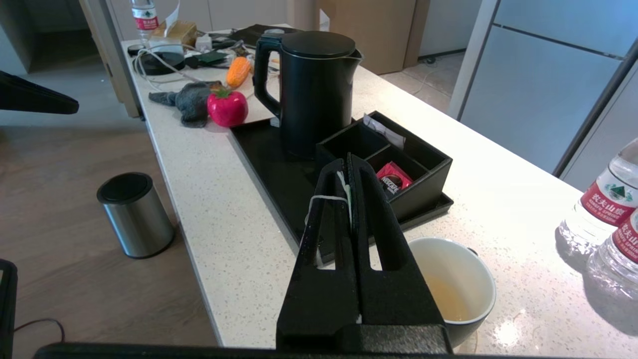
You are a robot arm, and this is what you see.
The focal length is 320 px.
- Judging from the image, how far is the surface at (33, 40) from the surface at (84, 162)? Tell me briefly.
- Just about 2.61 meters.
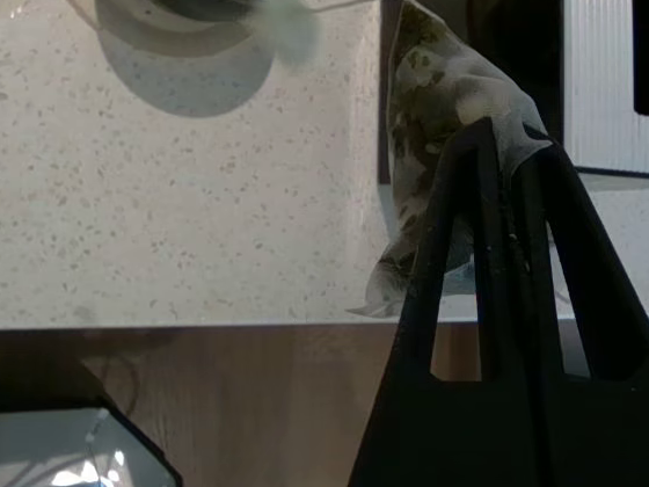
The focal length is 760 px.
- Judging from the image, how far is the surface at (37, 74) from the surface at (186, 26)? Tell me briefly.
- Just about 0.08 meters.
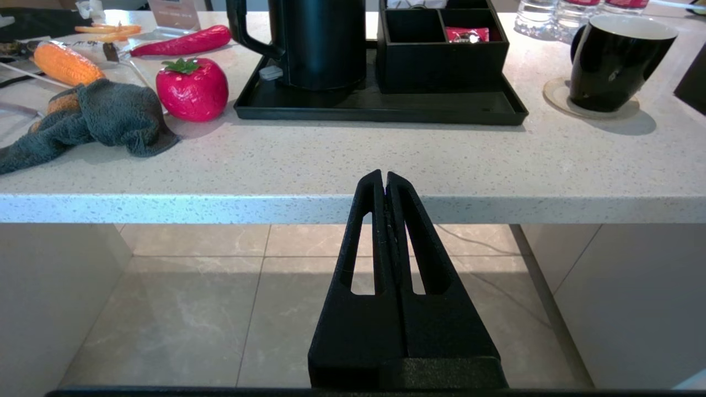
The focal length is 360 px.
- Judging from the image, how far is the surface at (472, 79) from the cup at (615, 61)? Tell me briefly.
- Just about 0.17 meters.
